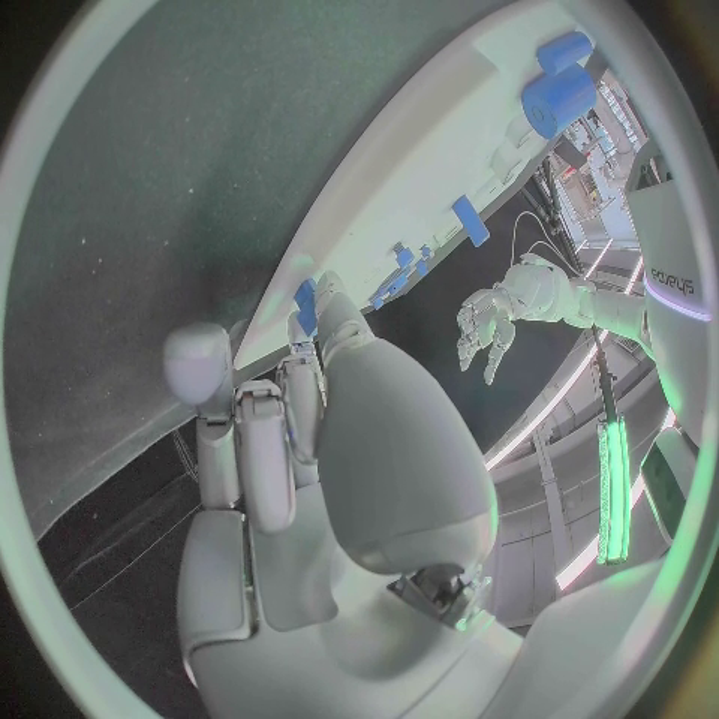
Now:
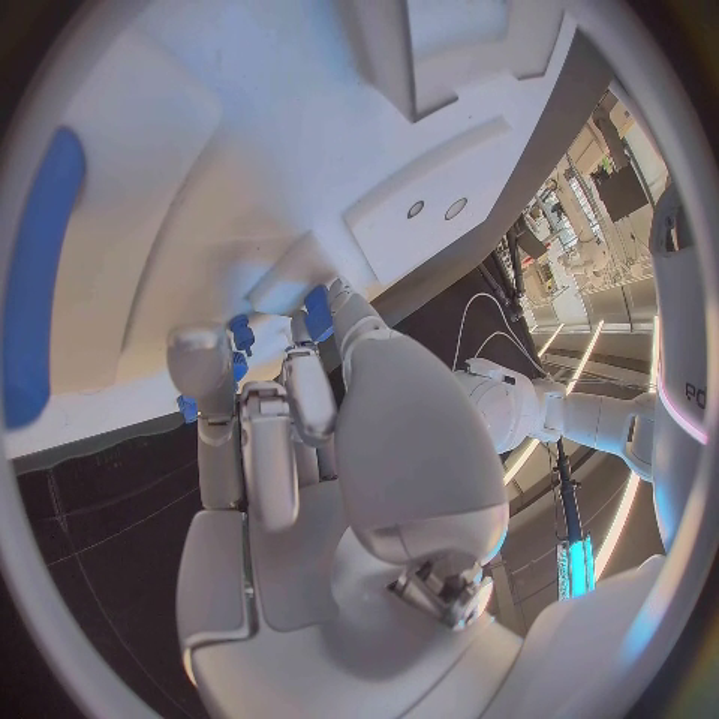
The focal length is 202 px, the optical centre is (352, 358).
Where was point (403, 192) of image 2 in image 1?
[490, 186]
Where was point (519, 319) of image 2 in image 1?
[558, 233]
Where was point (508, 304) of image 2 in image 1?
[548, 220]
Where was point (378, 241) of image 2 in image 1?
[477, 203]
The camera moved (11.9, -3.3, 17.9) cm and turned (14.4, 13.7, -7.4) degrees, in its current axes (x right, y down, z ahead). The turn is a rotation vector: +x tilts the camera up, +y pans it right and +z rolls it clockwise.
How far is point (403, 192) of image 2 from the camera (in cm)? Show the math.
Match in image 1: (490, 186)
Lens distortion: too large to triangulate
Depth ≈ 9.2 cm
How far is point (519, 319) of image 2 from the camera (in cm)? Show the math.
Match in image 1: (558, 233)
Lens distortion: too large to triangulate
Depth ≈ 57.5 cm
